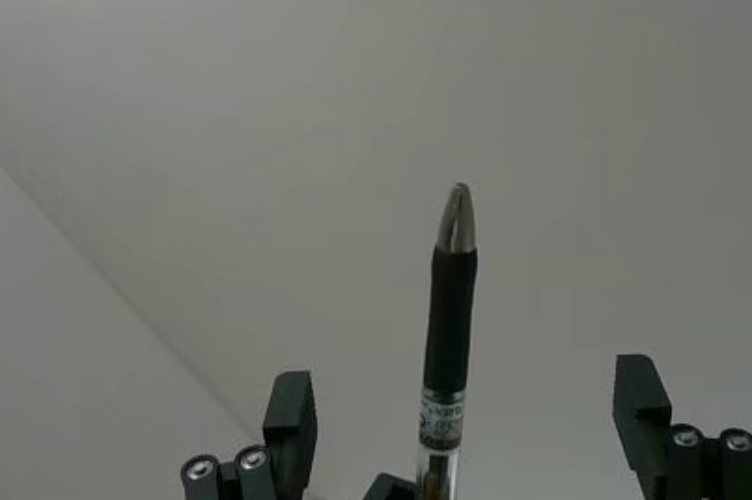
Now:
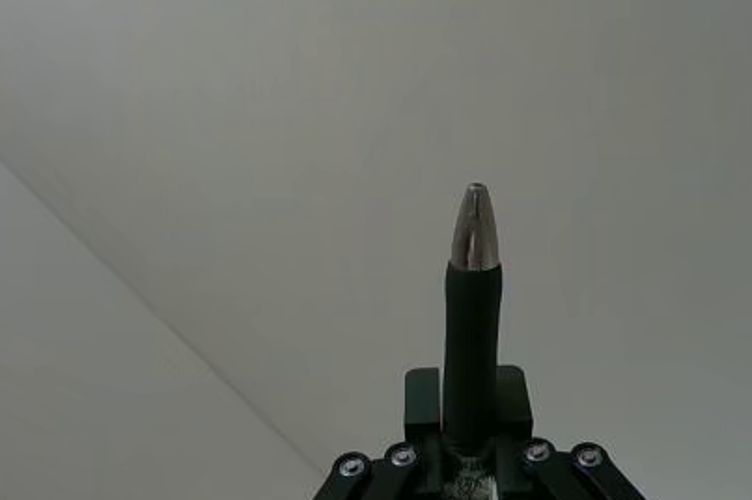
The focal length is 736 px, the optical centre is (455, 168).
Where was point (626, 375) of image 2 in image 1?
[575, 372]
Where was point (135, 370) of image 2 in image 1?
[114, 357]
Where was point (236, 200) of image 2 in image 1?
[223, 199]
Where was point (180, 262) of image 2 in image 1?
[163, 255]
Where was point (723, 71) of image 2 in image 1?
[664, 106]
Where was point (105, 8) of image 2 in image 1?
[114, 17]
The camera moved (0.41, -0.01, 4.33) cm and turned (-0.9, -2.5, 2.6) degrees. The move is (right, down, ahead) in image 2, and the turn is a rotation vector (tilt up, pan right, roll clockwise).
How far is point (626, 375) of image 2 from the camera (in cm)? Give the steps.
In image 1: (575, 372)
Lens distortion: small
Corrected for the turn = (575, 372) rotated by (0.9, 2.5, -2.6) degrees = (617, 355)
Disparity in y = 355 − 375 = -20 px
Pixels from centre = 355 − 168 = 187 px
Depth = (focal length × move down − pixels from centre × move ahead) / disparity = (736 × (-0.01) − 187 × 4.33) / (-20) = (-7.36 − 809.71) / (-20) = -817.07 / (-20) = 40.9 cm
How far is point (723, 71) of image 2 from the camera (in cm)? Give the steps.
In image 1: (664, 106)
Lens distortion: small
Corrected for the turn = (664, 106) rotated by (0.9, 2.5, -2.6) degrees = (696, 83)
Disparity in x = 696 − 723 = -27 px
Pixels from centre = 696 − 455 = 241 px
Depth = (focal length × move right − pixels from centre × move ahead) / disparity = (736 × 0.41 − 241 × 4.33) / (-27) = (301.76 − 1043.53) / (-27) = -741.77 / (-27) = 27.5 cm
